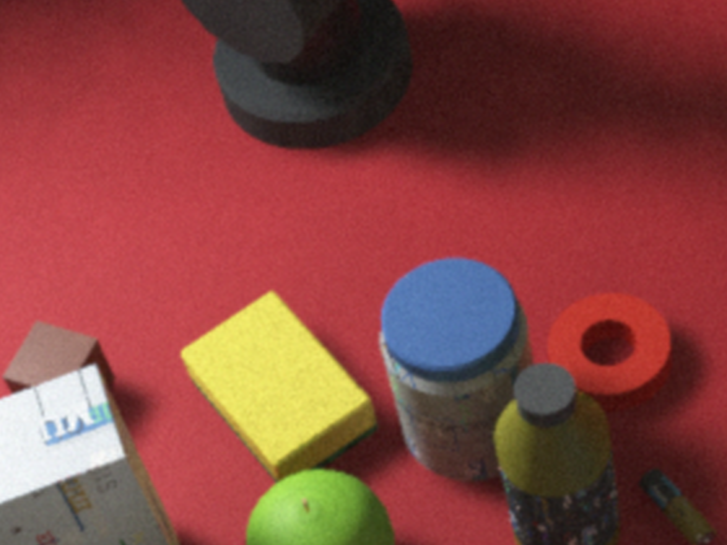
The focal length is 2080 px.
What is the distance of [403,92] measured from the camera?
1331mm

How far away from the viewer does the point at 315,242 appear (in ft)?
4.198

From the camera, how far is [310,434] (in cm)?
115.9

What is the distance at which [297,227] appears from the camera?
50.76 inches

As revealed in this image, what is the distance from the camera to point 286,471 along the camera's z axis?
1161mm

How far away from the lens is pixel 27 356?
1.210m

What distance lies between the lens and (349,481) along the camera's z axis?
1100mm
